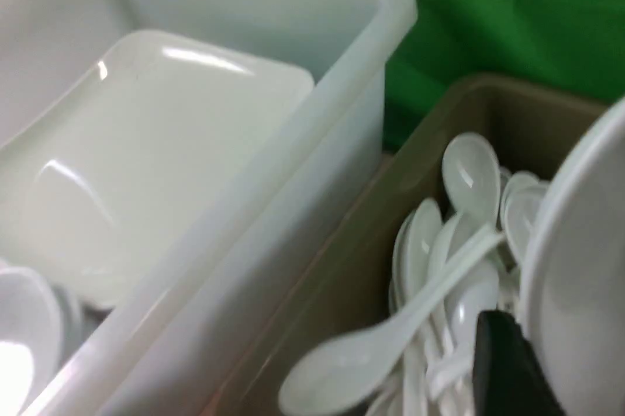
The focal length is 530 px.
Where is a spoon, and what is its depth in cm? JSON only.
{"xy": [471, 175], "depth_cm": 32.7}
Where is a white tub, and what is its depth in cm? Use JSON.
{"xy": [154, 359], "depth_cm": 25.7}
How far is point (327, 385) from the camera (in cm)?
26.7
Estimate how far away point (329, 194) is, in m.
0.367
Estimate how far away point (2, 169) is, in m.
0.415
